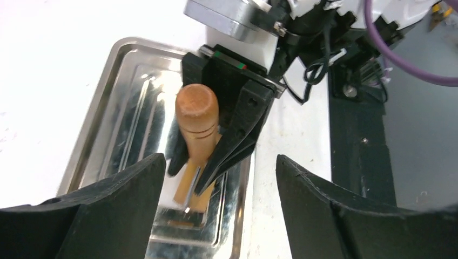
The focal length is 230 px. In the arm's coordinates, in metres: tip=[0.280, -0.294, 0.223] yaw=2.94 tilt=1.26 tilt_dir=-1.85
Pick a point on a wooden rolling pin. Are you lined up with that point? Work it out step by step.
Wooden rolling pin: pixel (196, 102)
Where the gripper would land if lowered vertically: (203, 178)
Error right in the picture ≈ -0.018 m
Error up in the picture ≈ 0.030 m
Picture right, in the arm's axes = (cos(yaw), sin(yaw)) = (cos(2.94), sin(2.94)) = (-0.980, 0.200)
Picture up, in the arm's axes = (-sin(yaw), cos(yaw)) = (-0.200, -0.980)
Move = error right · picture right + error up · picture up = -0.018 · (-0.980, 0.200) + 0.030 · (-0.200, -0.980) = (0.012, -0.033) m
Target = tip + move = (0.280, -0.294) + (0.012, -0.033) = (0.292, -0.327) m
Length of the move = √(0.012² + (-0.033)²) = 0.035 m
Lined up (within 0.02 m)? 0.035 ≥ 0.02, so no
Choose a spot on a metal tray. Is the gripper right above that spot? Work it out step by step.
Metal tray: pixel (129, 129)
Where the gripper would land if lowered vertically: (203, 178)
Error right in the picture ≈ -0.099 m
Error up in the picture ≈ 0.093 m
Picture right, in the arm's axes = (cos(yaw), sin(yaw)) = (cos(2.94), sin(2.94)) = (-0.980, 0.200)
Picture up, in the arm's axes = (-sin(yaw), cos(yaw)) = (-0.200, -0.980)
Move = error right · picture right + error up · picture up = -0.099 · (-0.980, 0.200) + 0.093 · (-0.200, -0.980) = (0.078, -0.111) m
Target = tip + move = (0.280, -0.294) + (0.078, -0.111) = (0.358, -0.405) m
Length of the move = √(0.078² + (-0.111)²) = 0.136 m
Lined up (within 0.02 m)? 0.136 ≥ 0.02, so no
